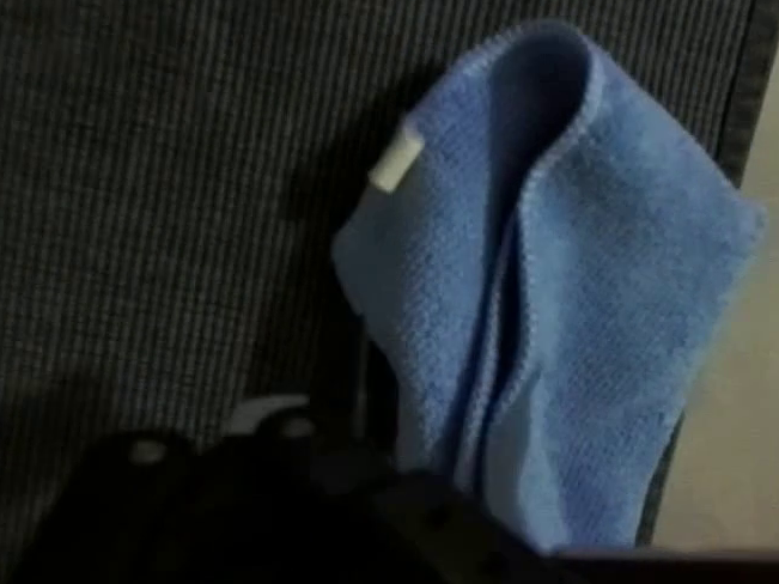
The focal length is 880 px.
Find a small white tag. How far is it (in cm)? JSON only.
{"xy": [406, 145], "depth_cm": 19.1}
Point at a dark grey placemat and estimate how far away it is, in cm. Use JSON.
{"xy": [34, 95], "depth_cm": 20.4}
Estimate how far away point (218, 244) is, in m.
0.215
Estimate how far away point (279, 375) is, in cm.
22.3
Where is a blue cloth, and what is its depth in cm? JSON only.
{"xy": [545, 262], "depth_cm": 19.5}
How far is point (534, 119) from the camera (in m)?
0.191
